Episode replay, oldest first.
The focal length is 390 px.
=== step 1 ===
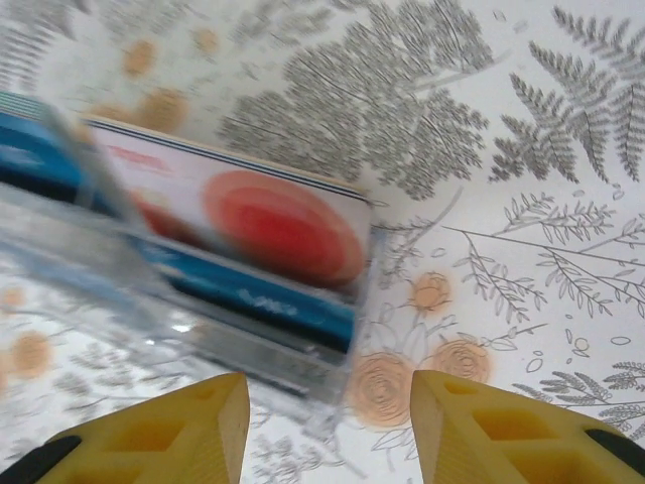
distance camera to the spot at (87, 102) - 25 centimetres.
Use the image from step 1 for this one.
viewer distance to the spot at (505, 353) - 19 centimetres.
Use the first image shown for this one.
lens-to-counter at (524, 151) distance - 19 centimetres.
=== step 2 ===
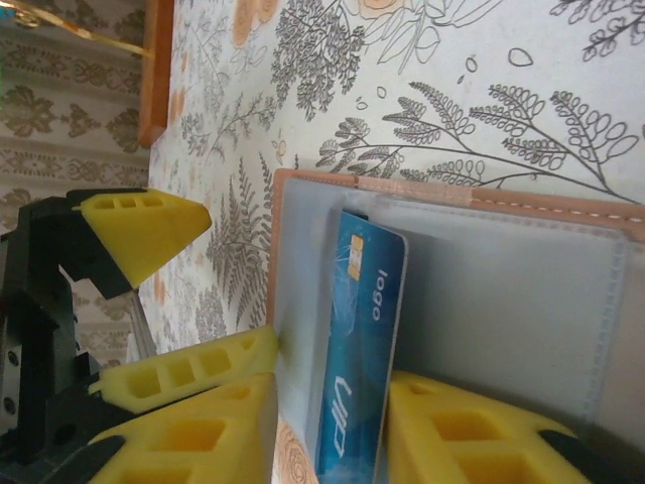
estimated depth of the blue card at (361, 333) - 9 centimetres.
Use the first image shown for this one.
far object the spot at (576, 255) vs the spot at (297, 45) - The spot at (297, 45).
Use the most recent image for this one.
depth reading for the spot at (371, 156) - 13 centimetres.
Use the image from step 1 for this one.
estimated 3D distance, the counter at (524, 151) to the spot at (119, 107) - 23 centimetres.
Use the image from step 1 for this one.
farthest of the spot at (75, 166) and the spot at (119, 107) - The spot at (119, 107).
